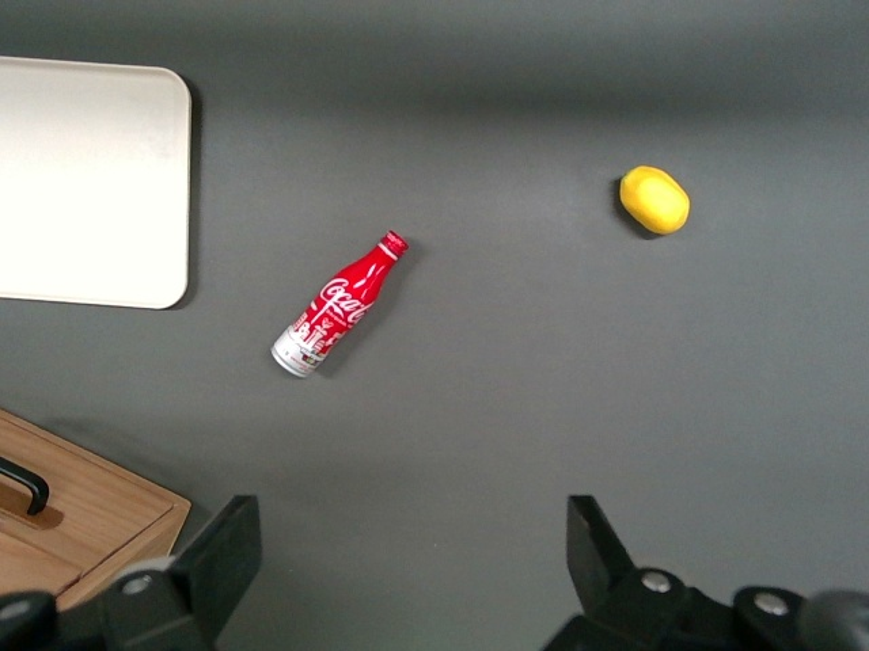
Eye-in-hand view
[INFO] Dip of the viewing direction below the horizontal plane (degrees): 84
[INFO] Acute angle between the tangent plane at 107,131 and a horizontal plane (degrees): 0
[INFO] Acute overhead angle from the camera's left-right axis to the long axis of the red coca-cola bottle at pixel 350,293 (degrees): 47
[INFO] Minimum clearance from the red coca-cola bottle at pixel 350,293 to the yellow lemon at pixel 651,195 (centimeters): 24
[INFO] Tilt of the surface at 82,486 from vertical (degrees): 2
